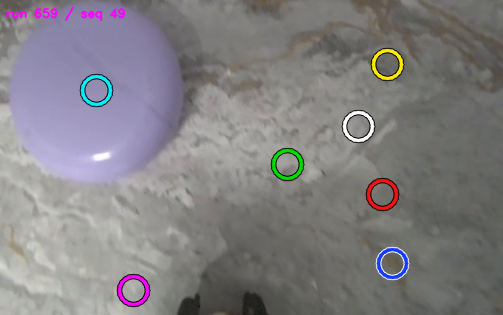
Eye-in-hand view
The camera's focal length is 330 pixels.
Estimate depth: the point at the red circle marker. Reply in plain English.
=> Depth: 10.7 cm.
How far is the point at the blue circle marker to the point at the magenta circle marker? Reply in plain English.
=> It's about 7.9 cm.
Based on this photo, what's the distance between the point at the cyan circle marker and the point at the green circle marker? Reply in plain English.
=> 6.0 cm
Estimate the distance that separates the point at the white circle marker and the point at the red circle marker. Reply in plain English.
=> ~2.1 cm
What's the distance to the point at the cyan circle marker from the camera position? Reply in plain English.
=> It's roughly 8.5 cm from the lens.
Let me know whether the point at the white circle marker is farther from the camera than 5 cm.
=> Yes.
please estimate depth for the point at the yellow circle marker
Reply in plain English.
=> Roughly 10.9 cm.
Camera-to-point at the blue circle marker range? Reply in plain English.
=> 10.7 cm.
